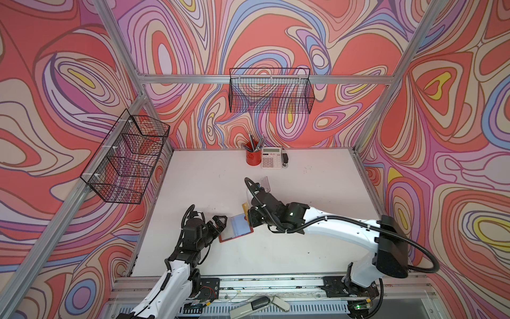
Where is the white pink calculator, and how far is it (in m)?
(271, 157), 1.176 m
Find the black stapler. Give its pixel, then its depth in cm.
(285, 158), 112.9 cm
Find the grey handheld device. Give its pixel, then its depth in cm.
(276, 300), 69.9 cm
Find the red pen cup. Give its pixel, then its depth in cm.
(253, 158), 111.0 cm
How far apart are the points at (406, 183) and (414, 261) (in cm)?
34.0
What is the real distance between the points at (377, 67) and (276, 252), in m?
0.969
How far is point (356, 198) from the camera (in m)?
1.021
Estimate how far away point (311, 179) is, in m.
1.132
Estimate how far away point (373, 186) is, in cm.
112.0
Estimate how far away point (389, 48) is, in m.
0.850
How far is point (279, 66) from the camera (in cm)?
91.8
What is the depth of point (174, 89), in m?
0.979
